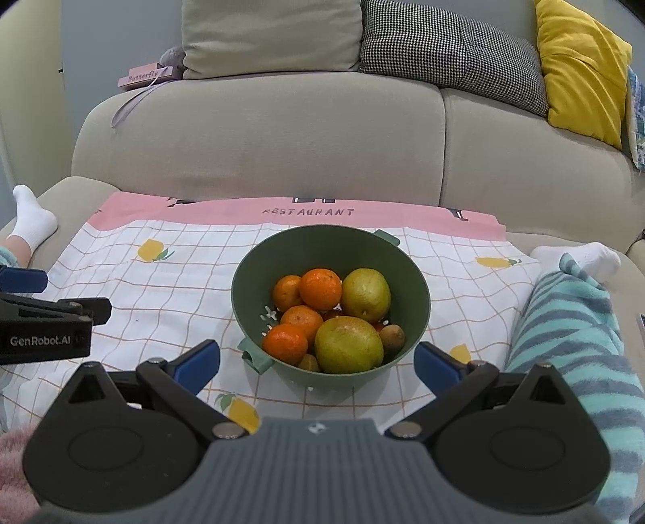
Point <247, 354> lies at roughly 24 cm from the camera.
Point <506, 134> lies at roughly 54 cm from the camera.
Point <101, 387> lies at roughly 6 cm from the camera.
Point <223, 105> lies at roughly 56 cm from the camera.
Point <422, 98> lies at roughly 55 cm from the camera.
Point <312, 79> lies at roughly 56 cm from the camera.
